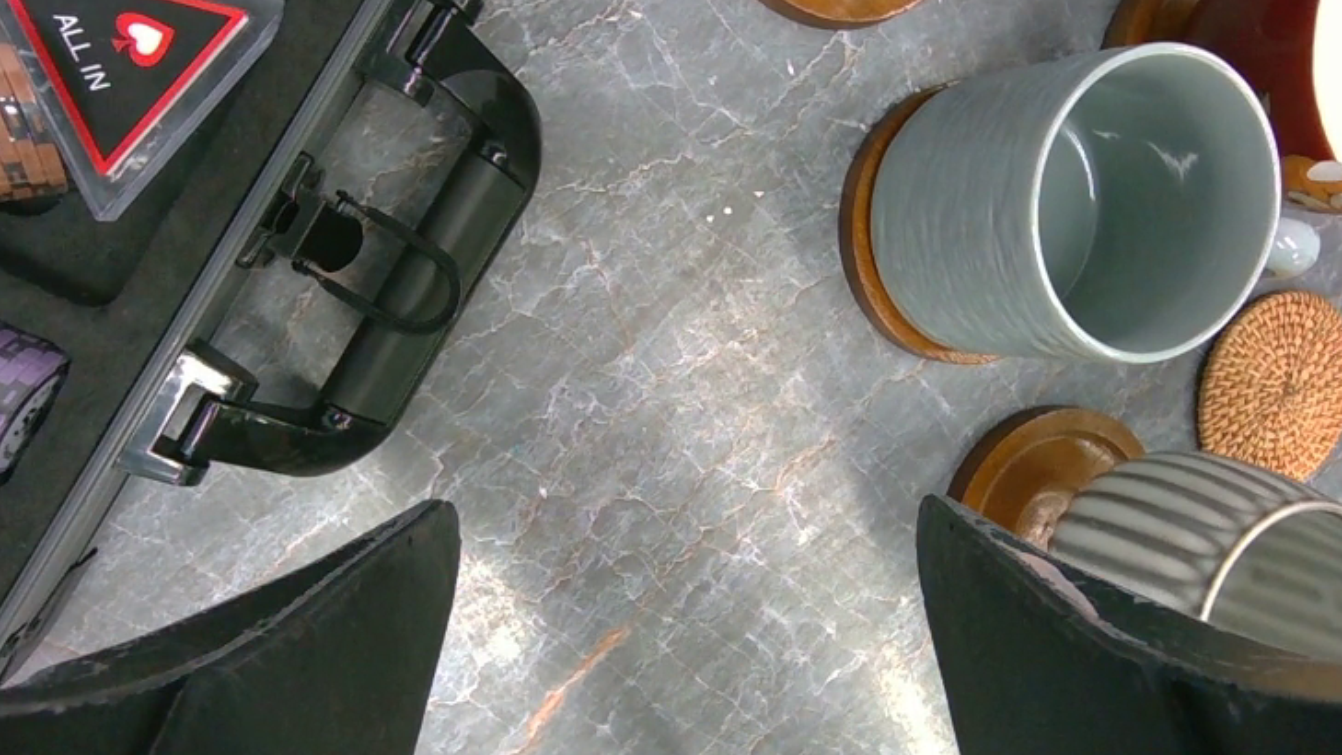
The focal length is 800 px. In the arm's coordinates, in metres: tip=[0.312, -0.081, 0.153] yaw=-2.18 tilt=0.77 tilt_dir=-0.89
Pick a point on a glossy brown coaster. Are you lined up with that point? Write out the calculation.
Glossy brown coaster: pixel (1028, 464)
Spot straight below the gripper: (580, 410)
Offset right in the picture ≈ 0.186 m
Offset up in the picture ≈ -0.031 m
Picture right, in the arm's axes = (cos(yaw), sin(yaw)) = (cos(-2.18), sin(-2.18)) = (-0.572, -0.820)
Picture up, in the arm's axes = (-sin(yaw), cos(yaw)) = (0.820, -0.572)
Move = offset right × picture right + offset up × picture up = 0.186 × (-0.572, -0.820) + (-0.031) × (0.820, -0.572) = (-0.132, -0.135) m
Goal = tip + move = (0.312, -0.081) + (-0.132, -0.135) = (0.180, -0.216) m
Length of the move = √((-0.132)² + (-0.135)²) = 0.189 m
Lined up (within 0.02 m)? 0.189 ≥ 0.02, so no
